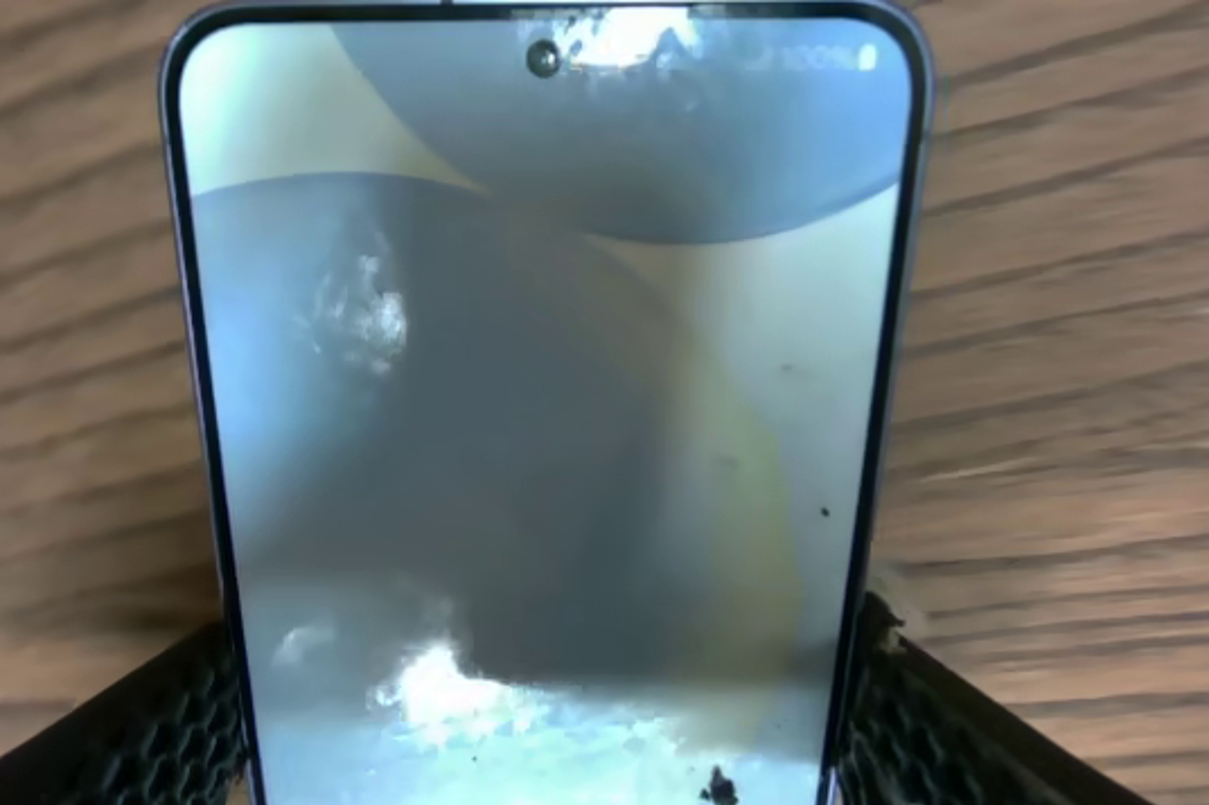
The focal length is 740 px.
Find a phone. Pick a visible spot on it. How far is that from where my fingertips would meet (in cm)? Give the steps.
Where the fingertips would meet: pixel (504, 667), depth ≈ 9.5 cm
Phone: pixel (546, 213), depth ≈ 7.0 cm
Forward = object depth - fingertip depth = 7.0 - 9.5 = -2.5 cm
Right of the fingertips ≈ 0.4 cm
Down from the fingertips ≈ -5.2 cm
Distance = √(forward² + right² + down²) = √((-2.5)² + 0.4² + (-5.2)²) = 5.8 cm
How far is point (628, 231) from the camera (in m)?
0.070
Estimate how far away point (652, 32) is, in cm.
6.6
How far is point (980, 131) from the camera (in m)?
0.079
